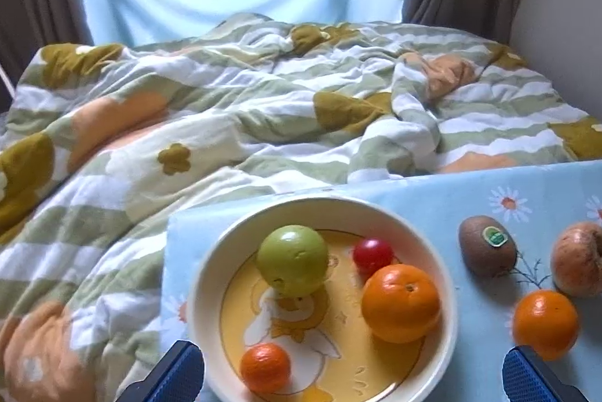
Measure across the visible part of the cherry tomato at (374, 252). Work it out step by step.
True span ≈ 3.2 cm
Edges: (355, 265), (388, 244)
Apparent span = sqrt((388 - 355)^2 + (265 - 244)^2) = 39 px
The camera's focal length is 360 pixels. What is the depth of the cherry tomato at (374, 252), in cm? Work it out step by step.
Depth = focal length * true span / apparent span = 360 * 3.2 / 39 = 29.5 cm
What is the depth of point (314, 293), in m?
0.29
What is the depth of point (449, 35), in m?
1.11
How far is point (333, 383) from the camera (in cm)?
24.3
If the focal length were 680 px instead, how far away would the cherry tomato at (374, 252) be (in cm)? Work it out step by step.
Depth = focal length * true span / apparent span = 680 * 3.2 / 39 = 55.8 cm
